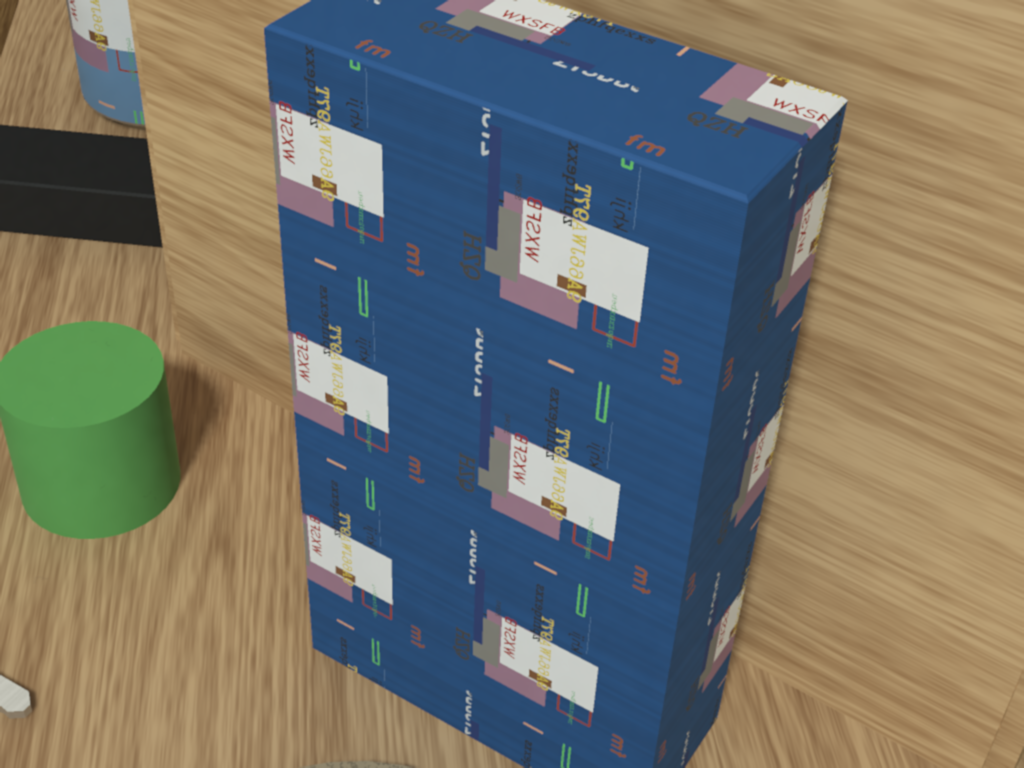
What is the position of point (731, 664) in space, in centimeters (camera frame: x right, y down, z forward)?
(5.5, 7.1, 36.9)

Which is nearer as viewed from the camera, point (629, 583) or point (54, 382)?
point (629, 583)

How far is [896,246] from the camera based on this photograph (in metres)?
0.279

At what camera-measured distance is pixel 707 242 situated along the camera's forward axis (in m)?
0.228

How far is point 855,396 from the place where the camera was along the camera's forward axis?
11.96 inches

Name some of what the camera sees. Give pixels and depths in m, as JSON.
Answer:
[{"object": "box", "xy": [537, 357], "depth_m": 0.264}]

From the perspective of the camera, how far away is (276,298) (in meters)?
0.409

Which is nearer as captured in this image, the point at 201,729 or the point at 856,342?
the point at 856,342

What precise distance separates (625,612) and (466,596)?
42 mm

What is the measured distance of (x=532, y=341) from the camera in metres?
0.262

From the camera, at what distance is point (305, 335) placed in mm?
298

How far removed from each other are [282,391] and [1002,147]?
0.780 feet

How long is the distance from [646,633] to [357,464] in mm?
72

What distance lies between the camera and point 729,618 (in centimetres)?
32.3

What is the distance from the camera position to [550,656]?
12.28 inches

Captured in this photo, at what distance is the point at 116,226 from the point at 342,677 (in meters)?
0.202

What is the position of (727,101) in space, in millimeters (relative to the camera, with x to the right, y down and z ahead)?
(36, -47, 242)

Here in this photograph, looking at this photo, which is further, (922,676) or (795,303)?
(922,676)
